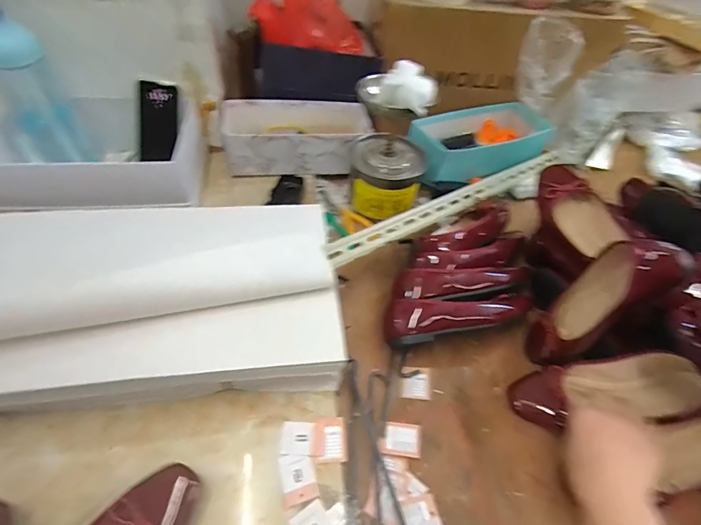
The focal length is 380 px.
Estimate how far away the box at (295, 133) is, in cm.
77.5
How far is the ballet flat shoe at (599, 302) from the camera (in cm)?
50.4
